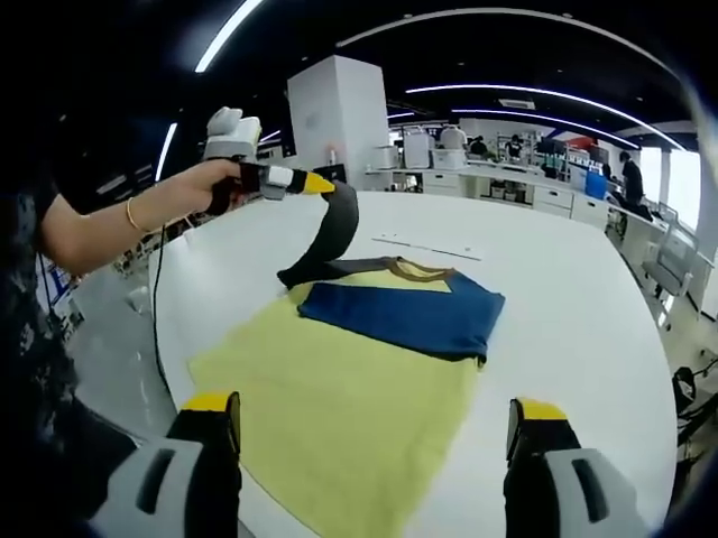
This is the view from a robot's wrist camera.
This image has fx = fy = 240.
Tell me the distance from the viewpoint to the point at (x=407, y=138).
2136 mm
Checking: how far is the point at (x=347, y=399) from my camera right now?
236 mm
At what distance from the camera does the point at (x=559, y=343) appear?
248 mm
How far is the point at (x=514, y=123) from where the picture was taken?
4393 mm
